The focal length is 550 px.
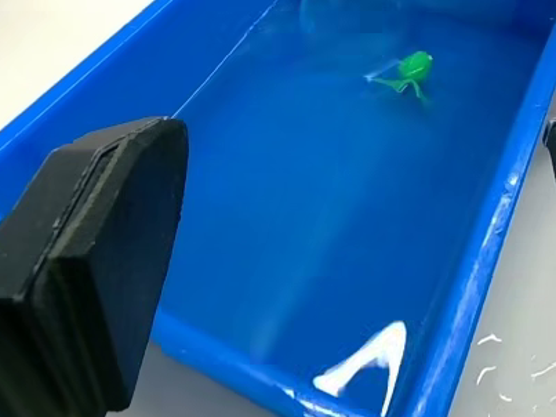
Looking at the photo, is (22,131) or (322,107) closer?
(22,131)

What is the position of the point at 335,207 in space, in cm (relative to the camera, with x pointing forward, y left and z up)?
(25.9, -2.8, 0.1)

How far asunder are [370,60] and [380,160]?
0.076m

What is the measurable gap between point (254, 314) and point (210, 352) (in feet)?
0.230

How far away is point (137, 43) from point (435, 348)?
18.8 cm

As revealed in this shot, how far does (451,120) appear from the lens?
11.06 inches

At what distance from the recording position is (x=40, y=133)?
229mm

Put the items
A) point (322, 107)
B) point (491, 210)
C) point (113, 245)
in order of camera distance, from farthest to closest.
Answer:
point (322, 107) → point (491, 210) → point (113, 245)

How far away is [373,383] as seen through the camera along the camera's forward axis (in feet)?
0.693

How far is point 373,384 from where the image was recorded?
0.211m

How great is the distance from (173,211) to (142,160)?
0.060ft

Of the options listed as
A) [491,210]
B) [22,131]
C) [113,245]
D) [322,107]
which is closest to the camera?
[113,245]

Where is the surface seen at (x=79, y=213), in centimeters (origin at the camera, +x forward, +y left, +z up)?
(6.5, 2.2, 0.0)

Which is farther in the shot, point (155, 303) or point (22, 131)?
point (22, 131)

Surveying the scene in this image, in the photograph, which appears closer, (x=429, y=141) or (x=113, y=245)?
(x=113, y=245)

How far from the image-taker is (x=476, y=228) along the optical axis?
6.84 inches

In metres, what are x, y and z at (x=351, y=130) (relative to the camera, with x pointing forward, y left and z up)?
(0.286, -0.039, 0.042)

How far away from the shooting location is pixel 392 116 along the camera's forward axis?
28.5cm

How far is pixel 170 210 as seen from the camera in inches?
3.50

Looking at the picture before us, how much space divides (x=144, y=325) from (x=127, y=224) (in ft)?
0.052

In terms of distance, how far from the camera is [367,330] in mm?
223

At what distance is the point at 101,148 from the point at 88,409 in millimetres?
32

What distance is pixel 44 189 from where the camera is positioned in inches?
2.69
